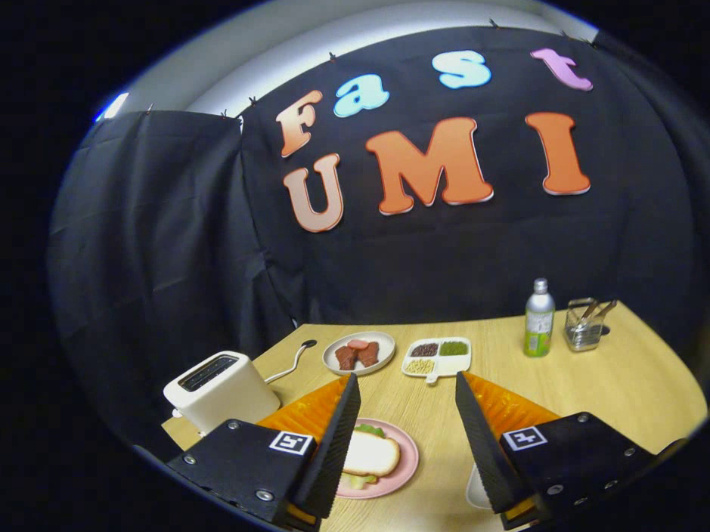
> What's the depth to pixel x=391, y=208, in cm?
78.9 centimetres.
> Looking at this photo, what's the depth of the bottle seen at x=540, y=319, in cm?
36.4 centimetres.
> What is the distance between the pink plate seen at x=405, y=456 and the wooden table seen at x=595, y=386, measured point to point, in cm?
36.2 centimetres.
> How far from the camera would you say the pink plate seen at x=405, y=456 is, in cm?
25.1 centimetres.
> Tell me if the white toaster seen at x=218, y=391 is farther away than pixel x=468, y=317.
No.
